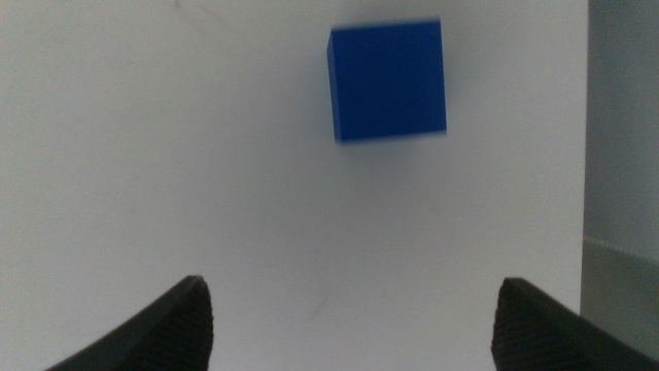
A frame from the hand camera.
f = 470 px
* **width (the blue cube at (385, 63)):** 5.2cm
